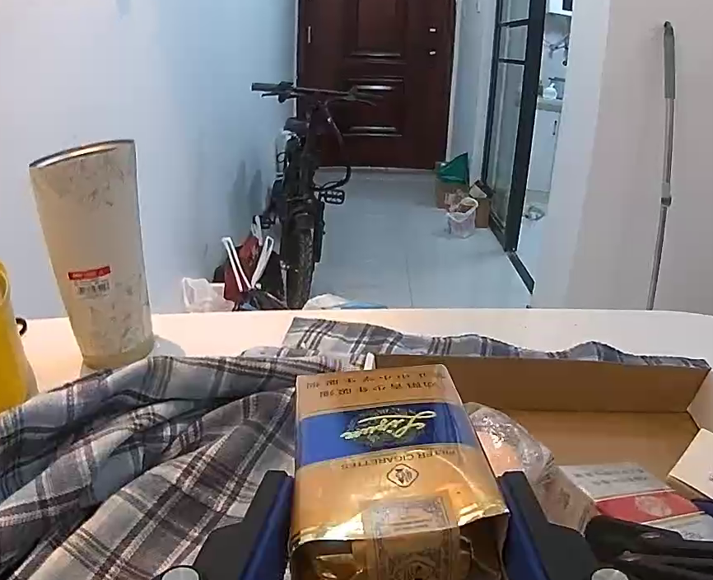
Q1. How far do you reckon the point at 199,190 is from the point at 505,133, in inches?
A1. ~65.3 in

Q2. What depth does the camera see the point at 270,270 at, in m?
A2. 1.849 m, roughly.

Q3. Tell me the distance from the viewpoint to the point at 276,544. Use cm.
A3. 8.9 cm from the camera.

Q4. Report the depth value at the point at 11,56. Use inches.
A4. It's about 26.0 in away.

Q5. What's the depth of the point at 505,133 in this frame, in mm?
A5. Looks like 2586 mm.

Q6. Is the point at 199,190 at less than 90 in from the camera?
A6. yes

